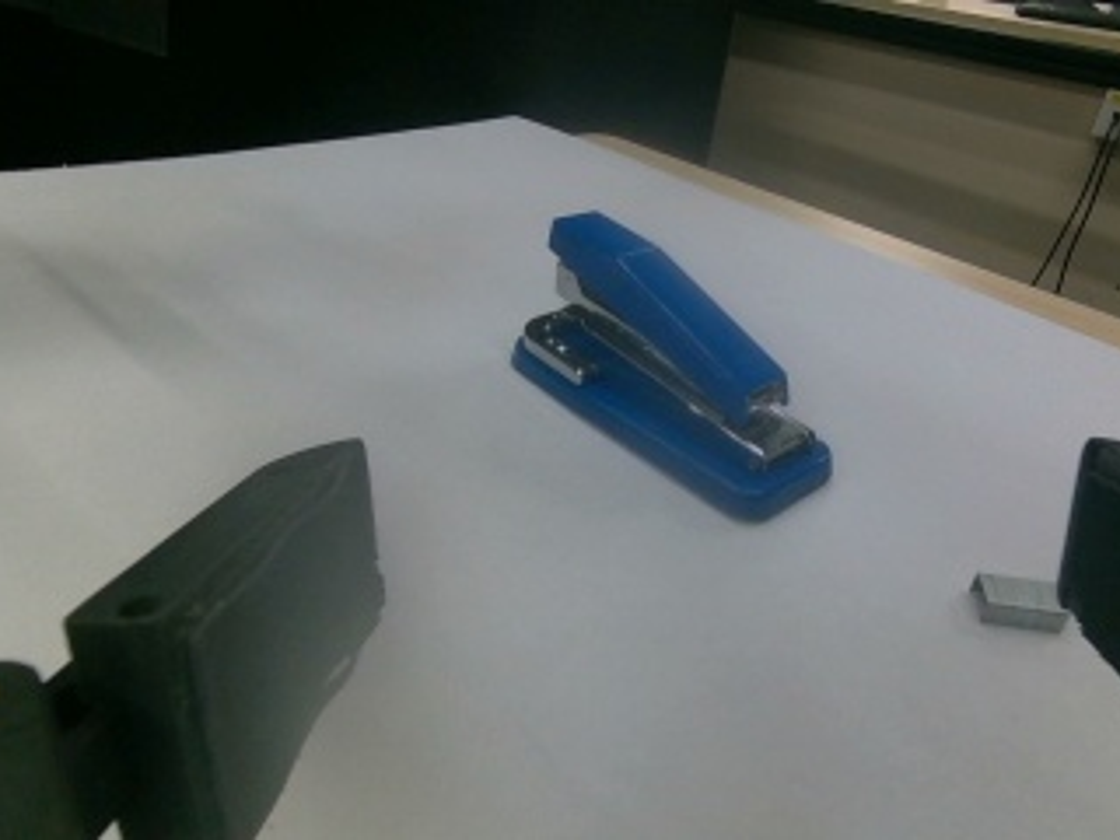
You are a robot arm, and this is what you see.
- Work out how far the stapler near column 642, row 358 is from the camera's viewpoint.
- 282 mm.
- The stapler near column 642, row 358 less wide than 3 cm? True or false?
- False.
